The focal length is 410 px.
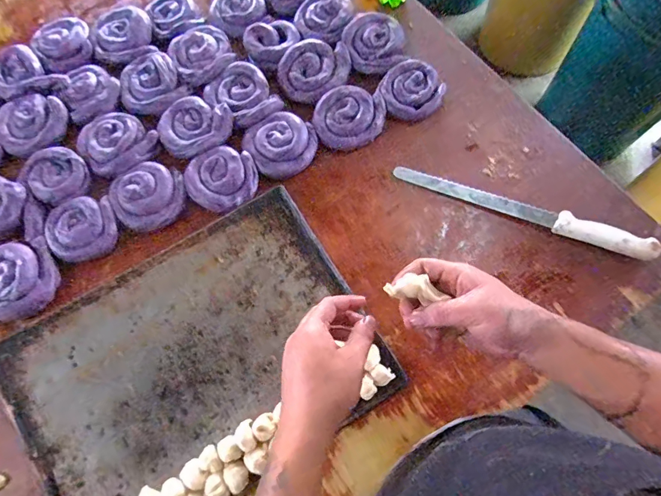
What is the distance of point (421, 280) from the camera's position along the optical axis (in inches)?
16.19

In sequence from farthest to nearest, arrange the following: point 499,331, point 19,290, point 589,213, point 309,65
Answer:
point 309,65, point 589,213, point 19,290, point 499,331

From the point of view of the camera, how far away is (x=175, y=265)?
587mm

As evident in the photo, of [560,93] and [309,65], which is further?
[560,93]

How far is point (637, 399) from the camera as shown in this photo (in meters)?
0.349

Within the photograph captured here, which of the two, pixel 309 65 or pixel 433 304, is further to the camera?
pixel 309 65

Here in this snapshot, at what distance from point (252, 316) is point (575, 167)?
0.545 metres

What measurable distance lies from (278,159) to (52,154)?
1.182 feet

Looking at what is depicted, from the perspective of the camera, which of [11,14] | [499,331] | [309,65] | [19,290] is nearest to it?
[499,331]

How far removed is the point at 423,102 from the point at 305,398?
52.2 cm

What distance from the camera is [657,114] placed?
146.6 cm

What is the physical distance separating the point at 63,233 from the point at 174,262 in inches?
7.24

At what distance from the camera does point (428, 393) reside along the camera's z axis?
544 millimetres

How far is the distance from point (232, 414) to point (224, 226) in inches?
10.15

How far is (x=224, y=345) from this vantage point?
563 millimetres

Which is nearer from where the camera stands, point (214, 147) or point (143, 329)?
point (143, 329)

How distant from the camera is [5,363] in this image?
0.535m

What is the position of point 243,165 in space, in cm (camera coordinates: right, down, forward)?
(-13.5, -13.0, 64.8)

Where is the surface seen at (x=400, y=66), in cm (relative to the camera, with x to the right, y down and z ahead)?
(12.1, -31.1, 71.1)

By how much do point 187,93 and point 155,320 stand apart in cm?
39.3

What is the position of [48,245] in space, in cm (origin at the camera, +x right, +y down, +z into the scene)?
(-41.8, -0.4, 61.4)

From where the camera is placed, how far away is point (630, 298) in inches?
22.63

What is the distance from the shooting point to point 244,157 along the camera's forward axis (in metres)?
0.651
